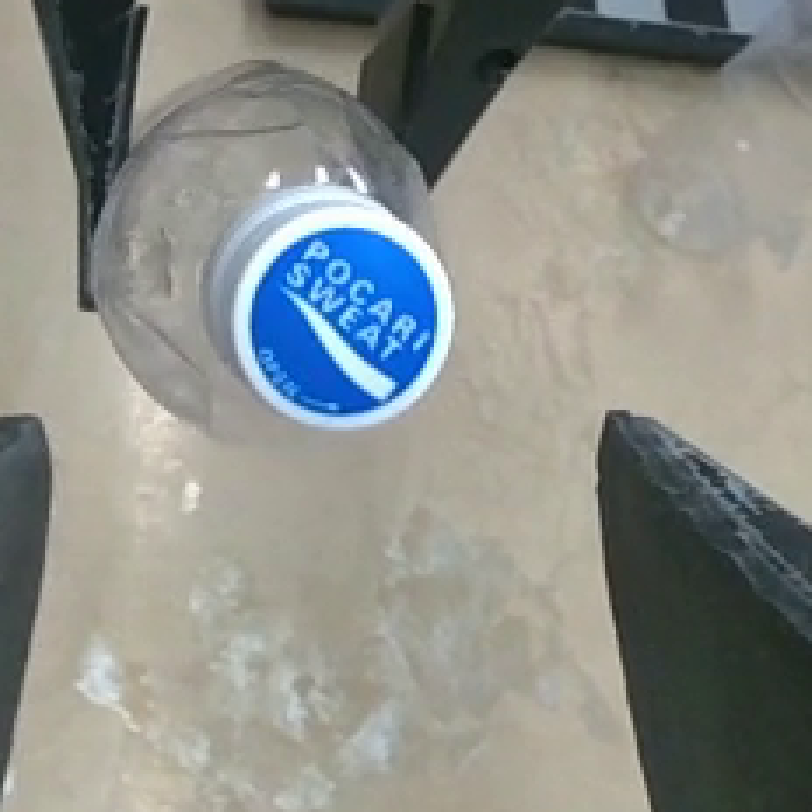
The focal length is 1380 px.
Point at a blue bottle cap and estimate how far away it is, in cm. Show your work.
Position in the image: (327, 292)
Edges: (243, 218), (421, 396)
Apparent size = √((421 - 243)² + (396 - 218)²) = 252 px
True size ≈ 3.2 cm
Depth = focal length × true size / apparent size = 1380 × 3.2 / 252 = 17.5 cm
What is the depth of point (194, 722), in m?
0.477
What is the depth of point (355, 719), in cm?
49.4
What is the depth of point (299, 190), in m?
0.183
